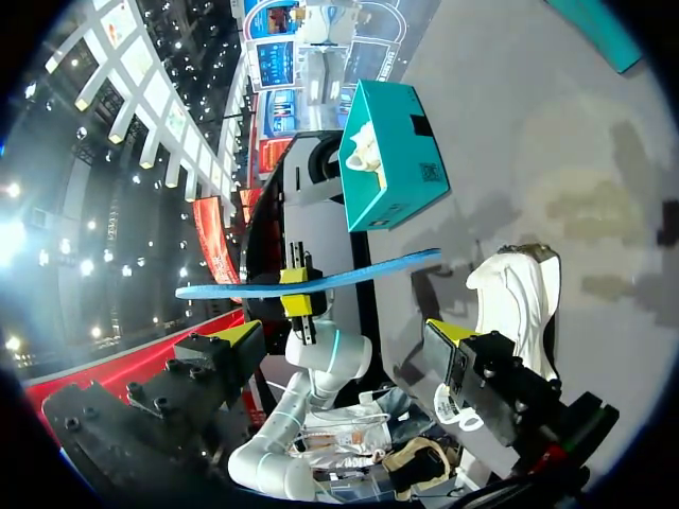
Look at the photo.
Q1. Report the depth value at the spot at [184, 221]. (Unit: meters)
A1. about 4.950 meters

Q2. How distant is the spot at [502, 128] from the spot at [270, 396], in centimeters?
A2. about 333.9 centimeters

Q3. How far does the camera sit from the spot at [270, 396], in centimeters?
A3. about 240.8 centimeters

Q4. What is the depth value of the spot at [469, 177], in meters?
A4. about 0.343 meters

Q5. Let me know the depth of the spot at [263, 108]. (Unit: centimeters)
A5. about 596.5 centimeters

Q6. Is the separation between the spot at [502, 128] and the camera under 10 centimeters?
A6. no

